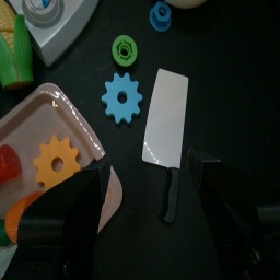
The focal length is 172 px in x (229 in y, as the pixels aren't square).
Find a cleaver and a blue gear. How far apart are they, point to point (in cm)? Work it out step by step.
Cleaver: at (164, 131), depth ≈ 25.9 cm
Blue gear: at (122, 96), depth ≈ 26.1 cm
Offset in the image plane ≈ 7.4 cm
Depth offset = 26.1 − 25.9 = 0.2 cm
Straight-line distance = √(offset in the image plane² + depth offset²) = √(7.4² + 0.2²) = 7.4 cm
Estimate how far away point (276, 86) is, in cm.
30.6
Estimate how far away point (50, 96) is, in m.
0.23
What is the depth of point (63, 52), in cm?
26.1
